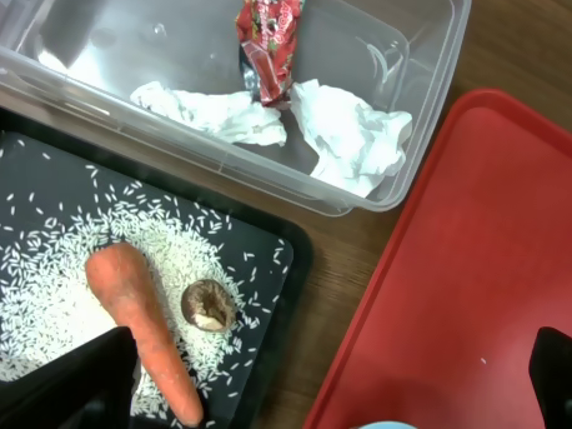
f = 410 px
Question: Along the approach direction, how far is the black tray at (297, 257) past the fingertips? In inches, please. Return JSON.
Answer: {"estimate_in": 8.4}

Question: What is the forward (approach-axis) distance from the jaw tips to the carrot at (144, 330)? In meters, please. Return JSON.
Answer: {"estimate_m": 0.144}

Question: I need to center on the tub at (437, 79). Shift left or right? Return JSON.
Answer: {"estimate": "right"}

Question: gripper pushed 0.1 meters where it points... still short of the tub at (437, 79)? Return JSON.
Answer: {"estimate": true}

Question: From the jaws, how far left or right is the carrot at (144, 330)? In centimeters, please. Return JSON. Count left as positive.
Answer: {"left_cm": 13.5}

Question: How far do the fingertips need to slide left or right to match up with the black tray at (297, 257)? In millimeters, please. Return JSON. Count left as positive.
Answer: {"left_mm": 33}

